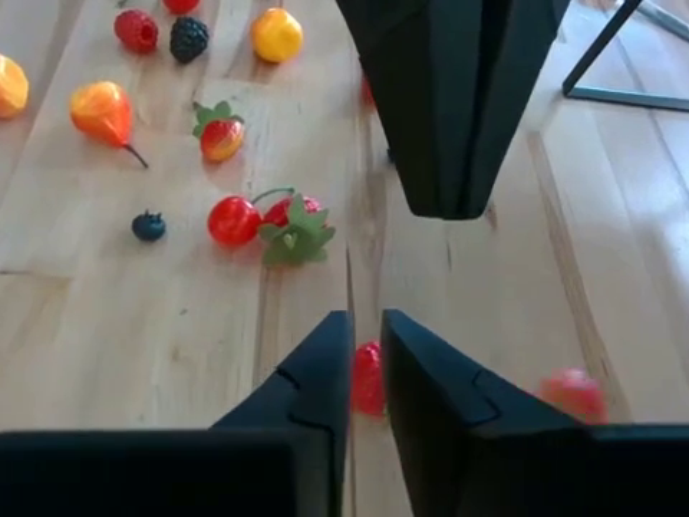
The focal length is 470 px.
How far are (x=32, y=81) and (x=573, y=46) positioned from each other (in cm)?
37.4

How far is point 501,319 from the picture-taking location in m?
0.240

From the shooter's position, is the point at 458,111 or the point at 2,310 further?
the point at 2,310

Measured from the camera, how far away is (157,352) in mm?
203

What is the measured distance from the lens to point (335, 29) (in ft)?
1.071

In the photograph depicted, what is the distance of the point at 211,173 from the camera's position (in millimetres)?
252

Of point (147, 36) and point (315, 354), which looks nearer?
point (315, 354)

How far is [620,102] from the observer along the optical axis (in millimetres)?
337

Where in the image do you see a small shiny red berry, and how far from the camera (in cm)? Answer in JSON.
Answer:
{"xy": [368, 376], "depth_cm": 20.5}

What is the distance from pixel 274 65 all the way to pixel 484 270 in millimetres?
184

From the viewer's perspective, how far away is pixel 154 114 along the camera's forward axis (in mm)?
265

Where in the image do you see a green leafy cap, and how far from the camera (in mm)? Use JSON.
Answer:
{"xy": [292, 227], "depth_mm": 212}

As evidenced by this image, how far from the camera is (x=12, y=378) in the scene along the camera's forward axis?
18.8cm

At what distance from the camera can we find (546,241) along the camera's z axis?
0.268m

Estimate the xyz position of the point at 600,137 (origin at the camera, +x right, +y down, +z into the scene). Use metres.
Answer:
(0.172, -0.081, 0.318)

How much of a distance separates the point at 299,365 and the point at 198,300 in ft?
0.504

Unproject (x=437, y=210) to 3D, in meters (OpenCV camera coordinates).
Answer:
(0.017, -0.009, 0.086)

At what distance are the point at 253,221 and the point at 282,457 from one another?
0.647 feet

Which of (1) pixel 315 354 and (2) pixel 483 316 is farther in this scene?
(2) pixel 483 316
